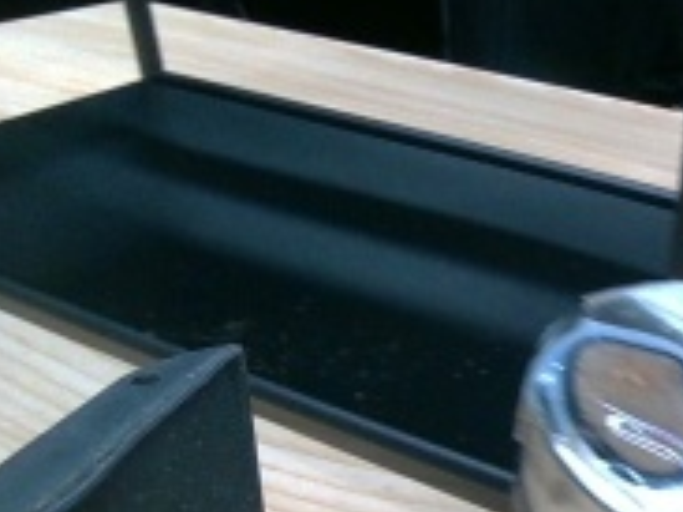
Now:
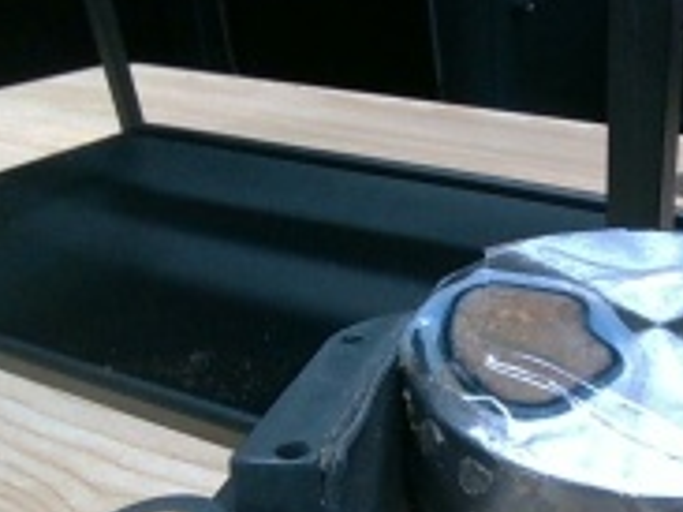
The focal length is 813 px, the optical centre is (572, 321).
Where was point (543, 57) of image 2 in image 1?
[551, 10]
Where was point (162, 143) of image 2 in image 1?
[184, 94]
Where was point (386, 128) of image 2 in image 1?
[407, 92]
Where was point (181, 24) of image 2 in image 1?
out of view
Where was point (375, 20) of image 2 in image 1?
out of view
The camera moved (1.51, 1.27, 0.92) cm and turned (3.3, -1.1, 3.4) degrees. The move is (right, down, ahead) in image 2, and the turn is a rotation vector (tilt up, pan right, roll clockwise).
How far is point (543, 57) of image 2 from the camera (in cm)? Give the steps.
Same point in image 1: (551, 10)
Lens distortion: small
With the camera's turn undone = (551, 10) rotated by (-3.3, 1.1, -3.4) degrees = (550, 64)
Parallax in x = 550 − 543 = 7 px, too small to triangulate
Depth ≈ 182.3 cm
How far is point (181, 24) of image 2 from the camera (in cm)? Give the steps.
Same point in image 1: out of view, so can't triangulate
Depth ≈ 144.8 cm
